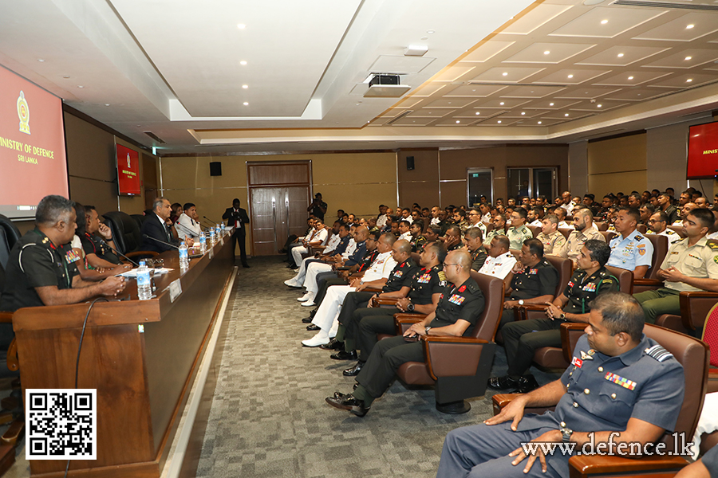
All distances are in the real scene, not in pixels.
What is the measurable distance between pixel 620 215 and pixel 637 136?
9556mm

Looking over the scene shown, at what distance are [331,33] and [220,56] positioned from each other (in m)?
1.34

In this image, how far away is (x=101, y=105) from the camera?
21.4ft

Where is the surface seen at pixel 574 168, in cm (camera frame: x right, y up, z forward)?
(680, 223, 1441)

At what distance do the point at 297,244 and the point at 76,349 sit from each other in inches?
344

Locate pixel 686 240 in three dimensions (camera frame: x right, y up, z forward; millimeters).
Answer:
(2895, -18, 4043)

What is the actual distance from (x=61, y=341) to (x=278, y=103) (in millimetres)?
5901

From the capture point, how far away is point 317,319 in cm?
503

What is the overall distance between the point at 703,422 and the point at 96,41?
16.8 ft

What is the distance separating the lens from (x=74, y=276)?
293 cm

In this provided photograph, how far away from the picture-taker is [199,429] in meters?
2.75

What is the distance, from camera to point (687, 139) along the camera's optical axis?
35.4 feet

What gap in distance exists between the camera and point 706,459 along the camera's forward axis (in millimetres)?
1347

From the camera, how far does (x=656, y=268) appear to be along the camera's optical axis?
4402 mm

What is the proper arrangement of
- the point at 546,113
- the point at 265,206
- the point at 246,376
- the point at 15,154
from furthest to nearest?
the point at 265,206, the point at 546,113, the point at 15,154, the point at 246,376

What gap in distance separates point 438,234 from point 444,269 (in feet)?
12.3

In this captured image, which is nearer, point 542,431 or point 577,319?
point 542,431

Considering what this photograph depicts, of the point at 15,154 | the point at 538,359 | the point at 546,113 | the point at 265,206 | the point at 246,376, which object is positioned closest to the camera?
the point at 538,359

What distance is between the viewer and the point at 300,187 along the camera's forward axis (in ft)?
45.0

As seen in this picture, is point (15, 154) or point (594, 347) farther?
point (15, 154)

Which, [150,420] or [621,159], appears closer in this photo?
[150,420]

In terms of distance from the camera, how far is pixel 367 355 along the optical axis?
378 cm

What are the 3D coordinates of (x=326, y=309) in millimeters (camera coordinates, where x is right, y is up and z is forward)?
(-353, -771, 4992)
